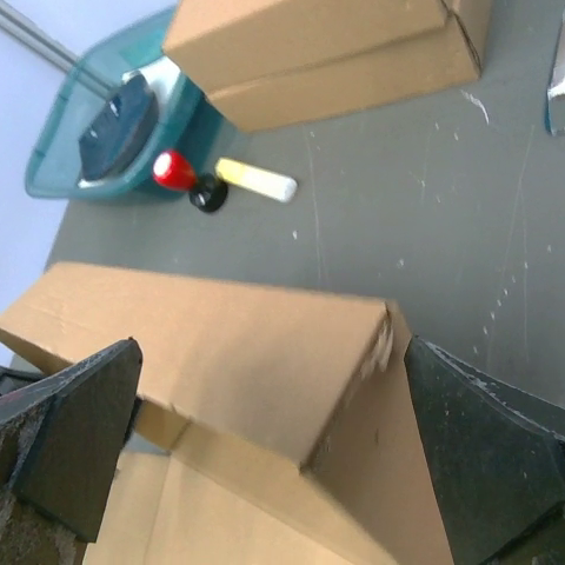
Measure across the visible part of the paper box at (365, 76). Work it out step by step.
True size ≈ 25.9 cm
Opposite edges: (235, 125), (486, 32)
Apparent size = √((486 - 235)² + (125 - 32)²) = 268 px
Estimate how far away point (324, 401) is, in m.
0.14
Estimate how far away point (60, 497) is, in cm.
9.4
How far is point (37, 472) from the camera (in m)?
0.09
